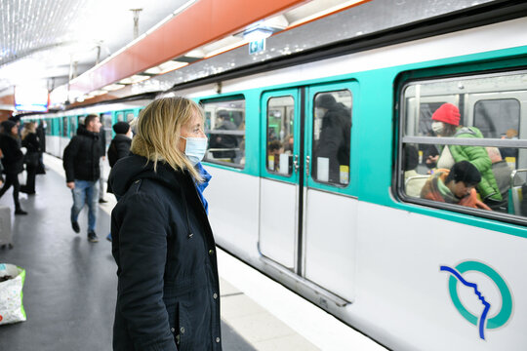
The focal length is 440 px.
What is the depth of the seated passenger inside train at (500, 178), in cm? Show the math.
Opposite edges: (497, 147), (505, 212)
True size ≈ 32.9 cm
Apparent size = sqrt((505 - 497)^2 + (212 - 147)^2) = 65 px
Depth = focal length * true size / apparent size = 440 * 32.9 / 65 = 222.7 cm
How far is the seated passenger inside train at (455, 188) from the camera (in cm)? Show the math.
Opposite edges: (420, 196), (491, 209)
True size ≈ 40.1 cm
Apparent size = sqrt((491 - 420)^2 + (209 - 196)^2) = 72 px
Depth = focal length * true size / apparent size = 440 * 40.1 / 72 = 245.1 cm
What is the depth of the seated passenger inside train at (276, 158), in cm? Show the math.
Opposite edges: (277, 139), (276, 172)
True size ≈ 31.6 cm
Apparent size = sqrt((277 - 276)^2 + (172 - 139)^2) = 33 px
Depth = focal length * true size / apparent size = 440 * 31.6 / 33 = 421.3 cm
